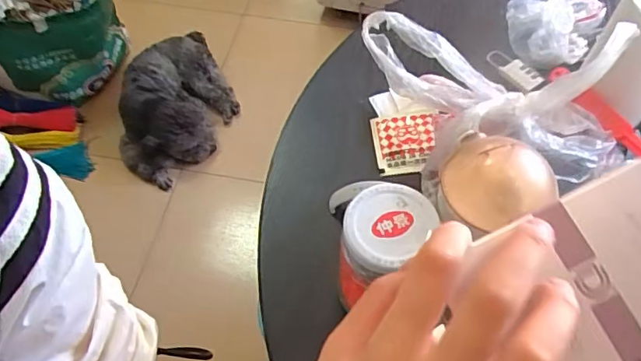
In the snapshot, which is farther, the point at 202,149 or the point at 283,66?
the point at 283,66

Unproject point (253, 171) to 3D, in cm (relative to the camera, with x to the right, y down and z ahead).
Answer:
(-16.7, -2.2, 131.1)

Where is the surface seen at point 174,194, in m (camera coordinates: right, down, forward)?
(-0.353, 0.033, 1.278)

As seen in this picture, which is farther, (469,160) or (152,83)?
(152,83)

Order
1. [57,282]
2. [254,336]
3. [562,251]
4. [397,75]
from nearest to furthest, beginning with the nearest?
[562,251]
[57,282]
[397,75]
[254,336]

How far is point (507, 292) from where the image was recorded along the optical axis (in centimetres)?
19.1

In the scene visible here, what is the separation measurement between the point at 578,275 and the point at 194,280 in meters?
1.073

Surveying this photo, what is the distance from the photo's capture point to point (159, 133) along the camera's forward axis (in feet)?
4.060

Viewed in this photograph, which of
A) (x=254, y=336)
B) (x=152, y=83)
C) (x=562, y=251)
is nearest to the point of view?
(x=562, y=251)

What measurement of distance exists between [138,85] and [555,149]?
111.4 cm

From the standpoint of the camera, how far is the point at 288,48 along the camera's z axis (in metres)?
1.743

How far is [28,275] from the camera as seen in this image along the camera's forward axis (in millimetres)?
290

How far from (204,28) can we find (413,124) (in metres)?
1.526

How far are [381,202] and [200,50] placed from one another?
1.189m

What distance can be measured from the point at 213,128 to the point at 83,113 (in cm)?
33.3

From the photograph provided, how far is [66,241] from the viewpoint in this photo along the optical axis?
32.3cm

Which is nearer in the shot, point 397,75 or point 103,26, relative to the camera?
point 397,75

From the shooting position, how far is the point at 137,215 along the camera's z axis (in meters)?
1.269

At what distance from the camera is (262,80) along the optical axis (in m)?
1.878

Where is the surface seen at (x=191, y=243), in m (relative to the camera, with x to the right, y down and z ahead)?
(-0.299, 0.145, 1.228)

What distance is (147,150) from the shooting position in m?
1.259

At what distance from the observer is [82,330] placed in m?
0.339

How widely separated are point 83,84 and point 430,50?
4.042ft
